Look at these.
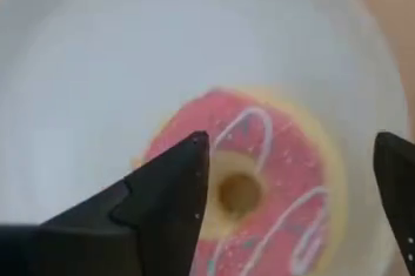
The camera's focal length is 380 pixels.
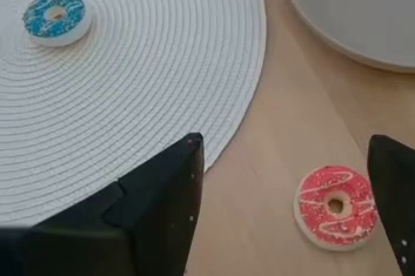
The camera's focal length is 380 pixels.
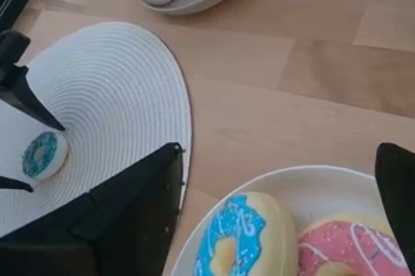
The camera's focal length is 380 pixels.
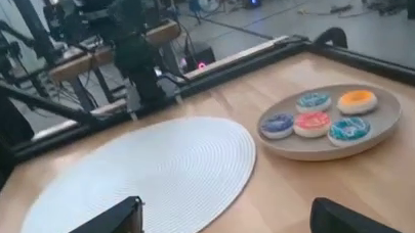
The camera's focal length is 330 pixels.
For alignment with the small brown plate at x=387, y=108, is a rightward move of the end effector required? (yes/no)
yes
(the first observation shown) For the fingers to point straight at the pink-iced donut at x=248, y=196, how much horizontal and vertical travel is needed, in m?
left: 0.01 m, down: 0.03 m
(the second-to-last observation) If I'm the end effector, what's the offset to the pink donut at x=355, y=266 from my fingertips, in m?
right: 0.04 m, down: 0.09 m, forward: 0.06 m
